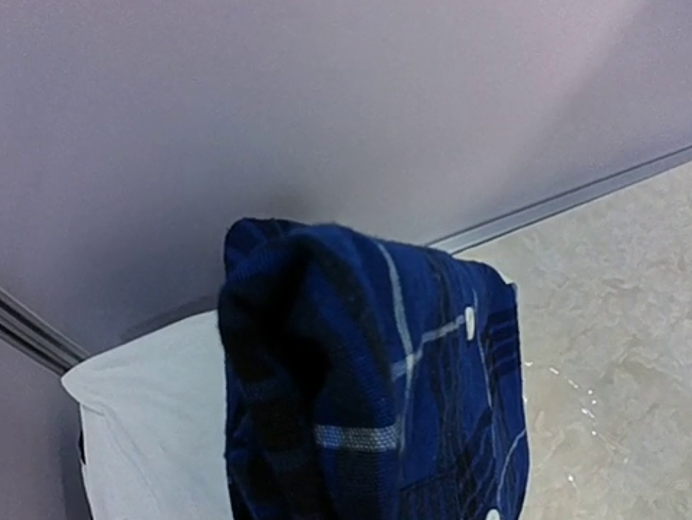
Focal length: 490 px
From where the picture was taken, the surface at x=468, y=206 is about 542 mm away.
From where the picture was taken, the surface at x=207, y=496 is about 292 mm away.
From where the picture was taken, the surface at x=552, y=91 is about 437 mm away.
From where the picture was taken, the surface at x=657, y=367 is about 432 mm away.
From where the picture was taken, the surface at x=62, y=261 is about 419 mm away.
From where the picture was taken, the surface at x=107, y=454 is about 322 mm away.
